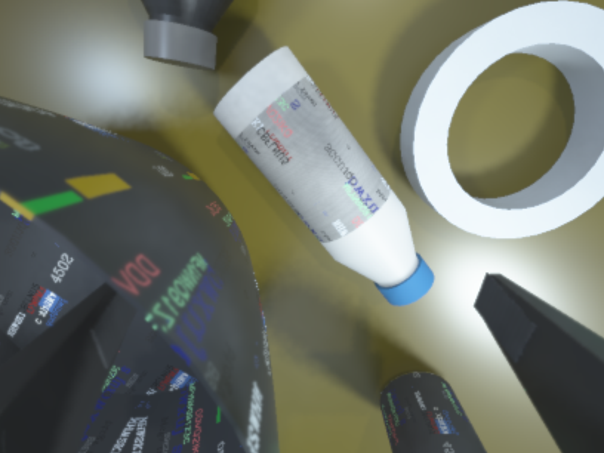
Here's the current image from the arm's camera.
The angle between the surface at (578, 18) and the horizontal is 0 degrees.
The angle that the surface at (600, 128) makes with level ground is 90 degrees.
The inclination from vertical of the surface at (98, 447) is 13 degrees.
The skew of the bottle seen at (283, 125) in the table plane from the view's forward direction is 39 degrees.
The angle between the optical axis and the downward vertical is 19 degrees.
